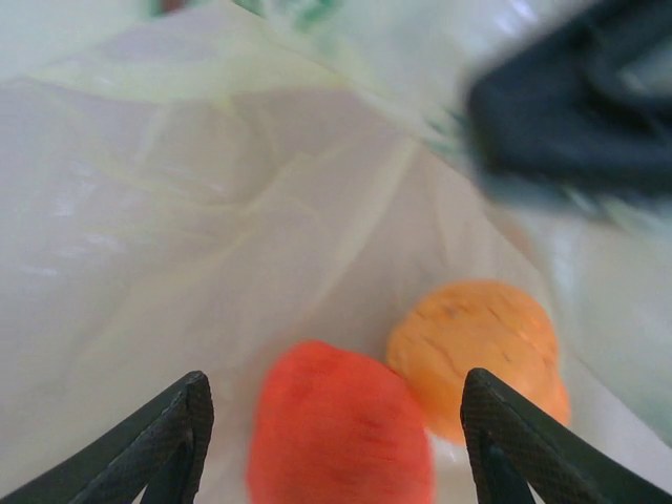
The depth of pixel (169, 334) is 0.16 m.
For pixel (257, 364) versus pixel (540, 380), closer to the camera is pixel (540, 380).
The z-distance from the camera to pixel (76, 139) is 0.18 m.
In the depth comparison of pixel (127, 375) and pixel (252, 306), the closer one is pixel (127, 375).
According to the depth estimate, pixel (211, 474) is 0.15 m from the camera.
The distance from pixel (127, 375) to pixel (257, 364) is 0.05 m.
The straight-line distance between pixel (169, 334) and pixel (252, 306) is 0.03 m.
